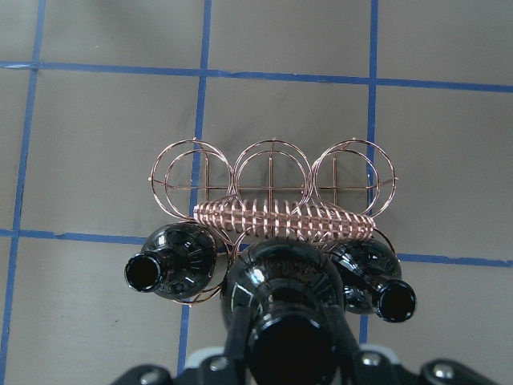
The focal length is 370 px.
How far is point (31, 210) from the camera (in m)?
0.51
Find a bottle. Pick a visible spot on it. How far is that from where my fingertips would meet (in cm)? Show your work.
Where the fingertips would meet: pixel (286, 329), depth ≈ 16.0 cm
Bottle: pixel (173, 266), depth ≈ 27.6 cm
Forward = object depth − fingertip depth = 27.6 − 16.0 = 11.6 cm
Right of the fingertips ≈ -7.6 cm
Down from the fingertips ≈ -0.3 cm
Total distance = √(forward² + right² + down²) = √(11.6² + (-7.6)² + (-0.3)²) = 13.9 cm
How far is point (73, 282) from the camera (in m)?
0.51
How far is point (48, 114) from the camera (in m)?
0.52
